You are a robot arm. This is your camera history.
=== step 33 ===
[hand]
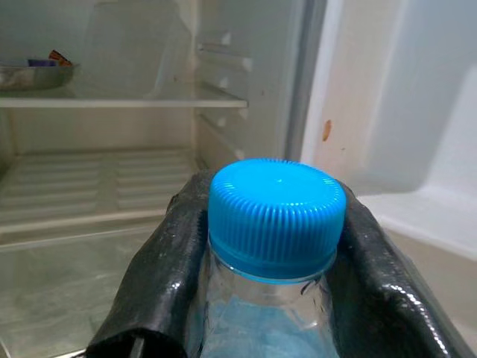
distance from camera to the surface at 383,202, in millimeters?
The camera is 221 mm from the surface at 383,202.
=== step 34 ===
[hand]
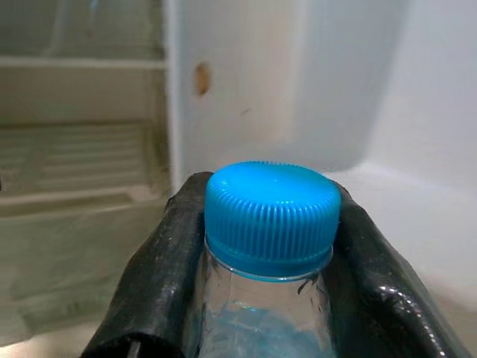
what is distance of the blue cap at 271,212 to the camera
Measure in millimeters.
Approximately 58 mm.
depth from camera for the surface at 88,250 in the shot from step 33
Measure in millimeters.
Depth: 411 mm.
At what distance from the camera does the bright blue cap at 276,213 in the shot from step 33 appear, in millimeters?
Depth: 57 mm.
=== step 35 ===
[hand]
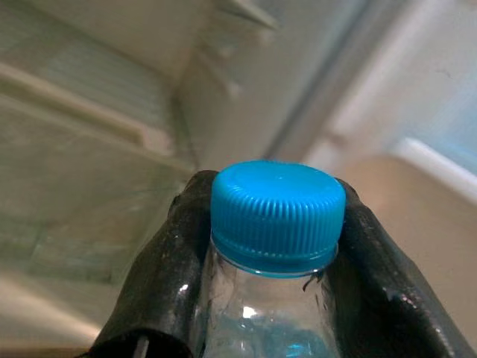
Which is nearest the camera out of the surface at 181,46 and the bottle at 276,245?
the bottle at 276,245
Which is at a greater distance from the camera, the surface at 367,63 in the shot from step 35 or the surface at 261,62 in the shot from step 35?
I think the surface at 261,62 in the shot from step 35.
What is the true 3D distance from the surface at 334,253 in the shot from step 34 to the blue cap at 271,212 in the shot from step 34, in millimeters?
Around 22 mm, point to point.
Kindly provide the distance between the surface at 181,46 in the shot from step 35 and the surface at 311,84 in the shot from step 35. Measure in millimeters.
It's about 348 mm.
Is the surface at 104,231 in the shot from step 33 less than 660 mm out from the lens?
yes
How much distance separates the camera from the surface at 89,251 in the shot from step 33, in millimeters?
I'd estimate 412 mm.
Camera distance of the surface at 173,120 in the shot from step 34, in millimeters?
The camera is 145 mm from the surface at 173,120 in the shot from step 34.
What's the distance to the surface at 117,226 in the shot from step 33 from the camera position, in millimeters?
Approximately 411 mm.
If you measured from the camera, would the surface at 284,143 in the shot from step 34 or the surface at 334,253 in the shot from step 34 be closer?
Should be the surface at 334,253 in the shot from step 34.
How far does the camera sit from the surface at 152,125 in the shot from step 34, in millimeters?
578 mm from the camera.
